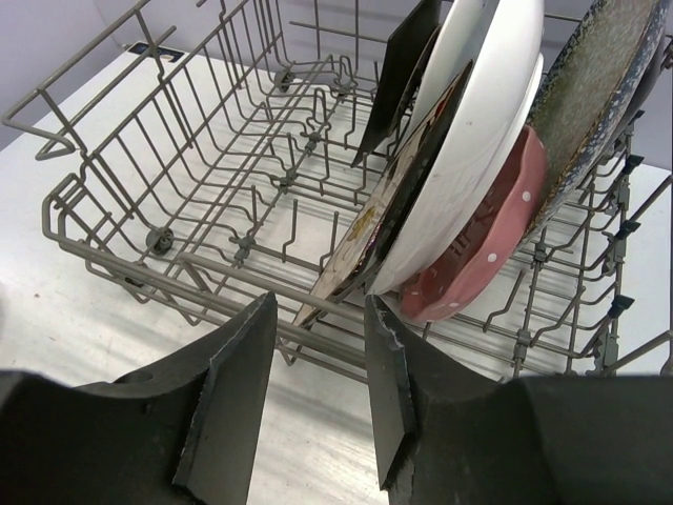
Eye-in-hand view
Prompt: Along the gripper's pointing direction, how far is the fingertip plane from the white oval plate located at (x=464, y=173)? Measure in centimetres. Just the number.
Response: 7.5

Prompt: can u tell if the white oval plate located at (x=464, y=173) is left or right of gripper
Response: right

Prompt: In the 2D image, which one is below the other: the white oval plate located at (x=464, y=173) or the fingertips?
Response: the fingertips

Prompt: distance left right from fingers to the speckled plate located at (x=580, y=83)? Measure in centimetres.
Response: right 22.0

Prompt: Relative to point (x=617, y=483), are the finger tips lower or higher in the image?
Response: higher

